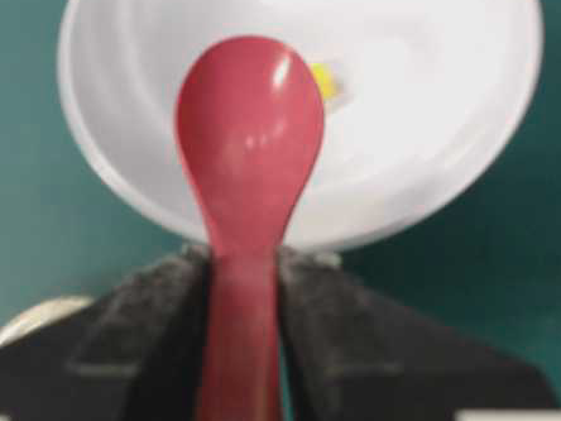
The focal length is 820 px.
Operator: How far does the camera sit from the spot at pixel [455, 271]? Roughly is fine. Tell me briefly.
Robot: That's 30 centimetres.
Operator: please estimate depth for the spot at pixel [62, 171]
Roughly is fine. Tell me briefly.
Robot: Depth: 32 centimetres.
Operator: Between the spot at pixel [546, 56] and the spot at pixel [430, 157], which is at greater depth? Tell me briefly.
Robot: The spot at pixel [546, 56], it's more distant.
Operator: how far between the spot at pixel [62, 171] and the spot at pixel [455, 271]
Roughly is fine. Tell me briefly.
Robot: roughly 16 centimetres
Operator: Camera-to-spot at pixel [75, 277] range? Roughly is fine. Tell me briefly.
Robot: The depth is 31 centimetres.
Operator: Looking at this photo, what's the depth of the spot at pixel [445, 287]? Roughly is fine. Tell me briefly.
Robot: Close to 30 centimetres.
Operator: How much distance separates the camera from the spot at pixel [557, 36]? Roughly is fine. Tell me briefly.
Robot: The depth is 34 centimetres.
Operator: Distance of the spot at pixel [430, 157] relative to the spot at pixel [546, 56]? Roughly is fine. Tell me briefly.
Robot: Close to 9 centimetres.
